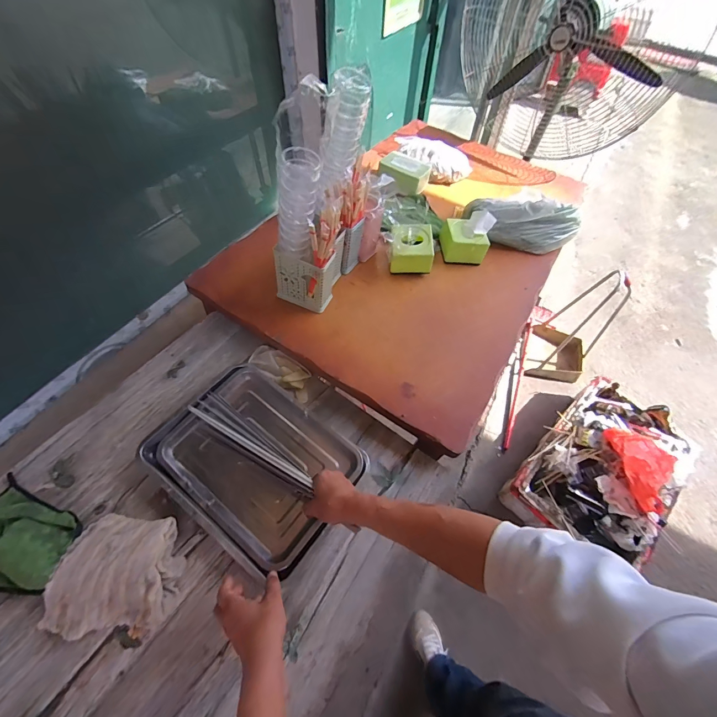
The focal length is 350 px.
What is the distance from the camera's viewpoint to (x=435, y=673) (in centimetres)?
103.3

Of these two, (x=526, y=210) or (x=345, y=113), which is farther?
(x=526, y=210)

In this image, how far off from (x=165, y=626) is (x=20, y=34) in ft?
5.598

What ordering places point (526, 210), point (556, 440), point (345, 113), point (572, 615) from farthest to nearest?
point (556, 440)
point (526, 210)
point (345, 113)
point (572, 615)

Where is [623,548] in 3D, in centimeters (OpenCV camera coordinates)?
(86.0, 61.8, 113.5)

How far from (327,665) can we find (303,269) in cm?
71.1

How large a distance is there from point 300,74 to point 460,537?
4.782 feet

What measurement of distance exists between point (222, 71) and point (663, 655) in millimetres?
2751

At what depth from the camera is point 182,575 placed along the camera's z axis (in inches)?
23.10

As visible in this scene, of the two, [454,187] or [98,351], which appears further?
[454,187]

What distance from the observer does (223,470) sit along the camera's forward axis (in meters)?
0.691

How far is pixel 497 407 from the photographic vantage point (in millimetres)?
1585

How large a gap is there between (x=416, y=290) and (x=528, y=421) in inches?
38.67

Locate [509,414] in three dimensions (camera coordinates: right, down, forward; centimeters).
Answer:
(68.9, 25.3, 159.3)

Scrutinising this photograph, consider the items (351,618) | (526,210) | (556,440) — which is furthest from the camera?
(556,440)

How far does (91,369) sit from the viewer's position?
1017mm

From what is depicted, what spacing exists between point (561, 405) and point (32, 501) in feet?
5.879

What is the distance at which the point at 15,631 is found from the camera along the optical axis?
0.527 metres

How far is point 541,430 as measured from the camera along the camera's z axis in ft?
5.027

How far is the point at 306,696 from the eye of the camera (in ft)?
1.714

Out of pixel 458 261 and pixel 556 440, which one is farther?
pixel 556 440

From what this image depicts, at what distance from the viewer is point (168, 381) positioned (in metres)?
0.772

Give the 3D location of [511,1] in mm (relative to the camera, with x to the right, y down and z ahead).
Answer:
(671, -1564, 1530)
